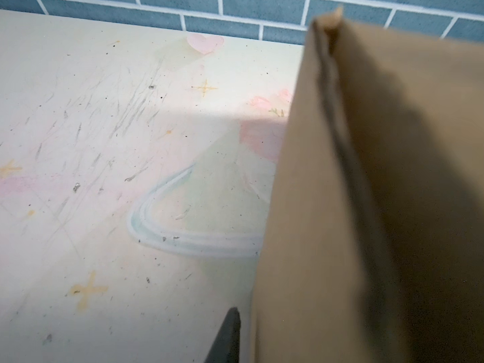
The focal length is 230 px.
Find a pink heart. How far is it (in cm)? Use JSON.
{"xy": [203, 43], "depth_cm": 32.5}
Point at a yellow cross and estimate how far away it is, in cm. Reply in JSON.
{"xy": [77, 289], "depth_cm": 15.8}
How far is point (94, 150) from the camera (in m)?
0.219
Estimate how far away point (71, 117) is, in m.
0.238
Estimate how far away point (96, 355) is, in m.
0.141
